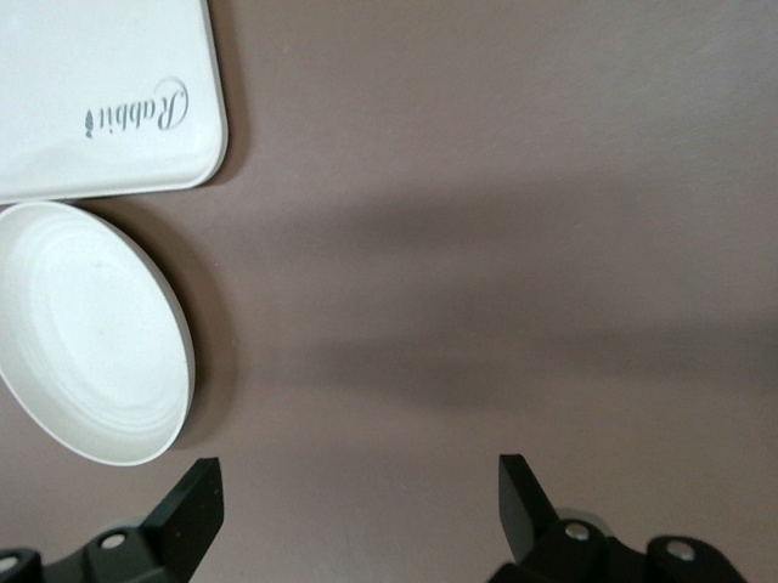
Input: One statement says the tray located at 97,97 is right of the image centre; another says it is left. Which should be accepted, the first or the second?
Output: the second
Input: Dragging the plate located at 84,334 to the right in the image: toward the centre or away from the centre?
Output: toward the centre
